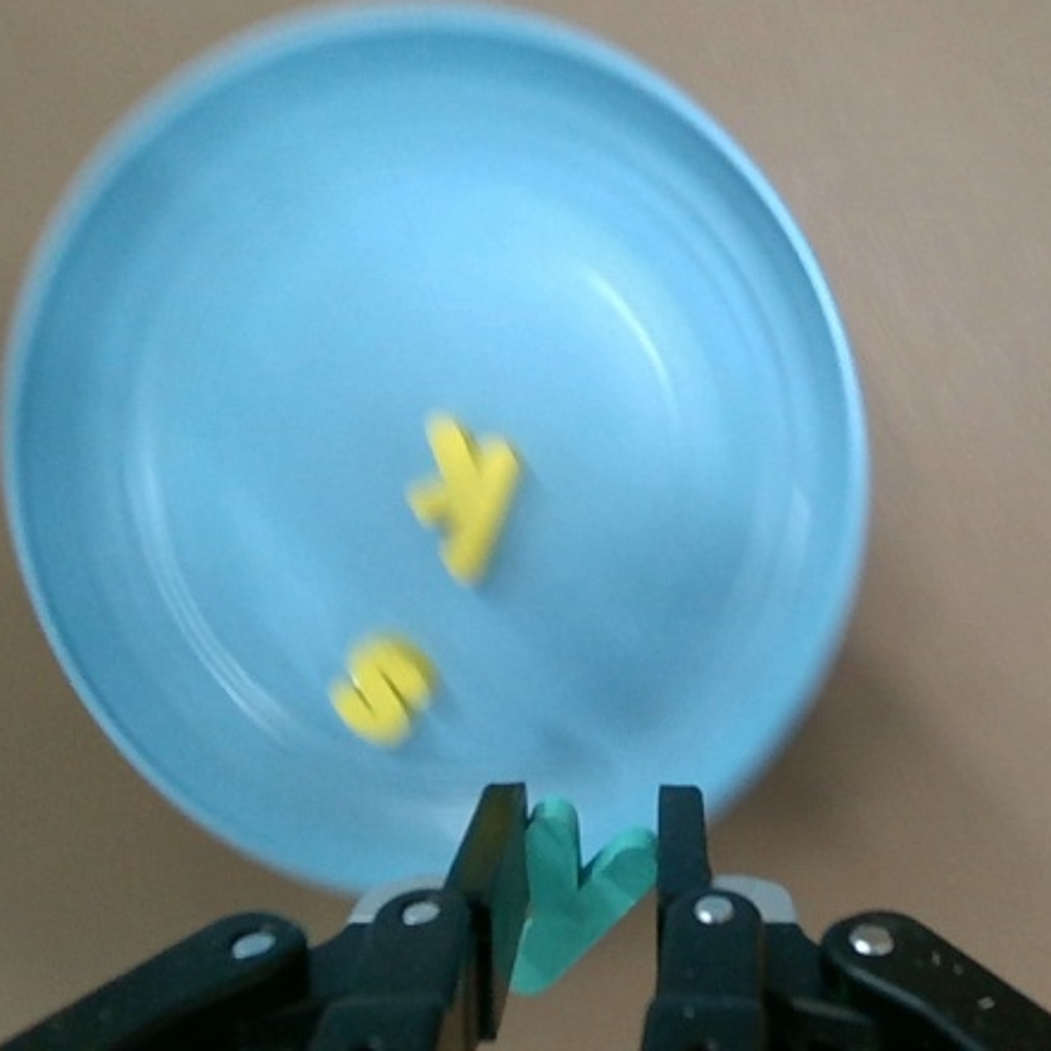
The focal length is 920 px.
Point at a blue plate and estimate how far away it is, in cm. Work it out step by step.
Pixel: (393, 212)
Edges: (11, 512), (847, 353)
Apparent span = √((847 - 11)² + (512 - 353)²) = 851 px
Physical span ≈ 19.4 cm
Distance from the camera = focal length × physical span / apparent span = 920 × 19.4 / 851 = 21.0 cm
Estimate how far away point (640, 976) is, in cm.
23.6
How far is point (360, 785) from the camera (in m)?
0.228
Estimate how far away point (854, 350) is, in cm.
21.4
